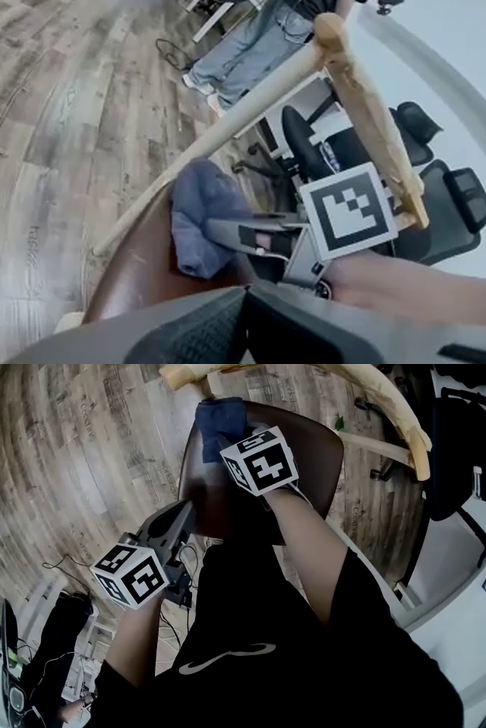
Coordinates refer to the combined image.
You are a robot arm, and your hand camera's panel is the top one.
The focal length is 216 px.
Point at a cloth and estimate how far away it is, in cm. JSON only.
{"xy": [200, 212], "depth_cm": 25.5}
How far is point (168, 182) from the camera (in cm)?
28.2
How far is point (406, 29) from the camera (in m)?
1.162
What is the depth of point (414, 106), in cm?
115.0
